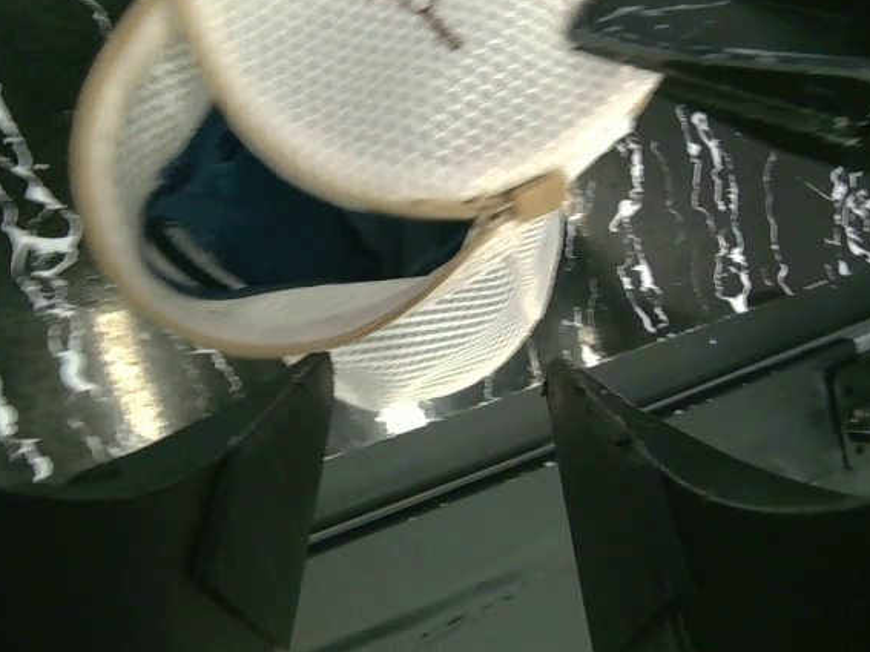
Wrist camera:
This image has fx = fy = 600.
teleop check: sideways distance from claw to the laundry bag at pixel (448, 326), in mm? A rough figure will do.
1 mm to the right or so.

How much lateral travel brings the tool tip in line with the raised lid at pixel (416, 57), in mm? A rough figure will do.
8 mm to the left, roughly.

Along the approach axis only, how far from the fingertips to the laundry bag at pixel (448, 326), in mm? A rough figure will do.
About 44 mm, forward only.

how far do the fingers have to go forward to get to the raised lid at pixel (416, 57)
[mm] A rough figure will do.
74 mm in the pointing direction.

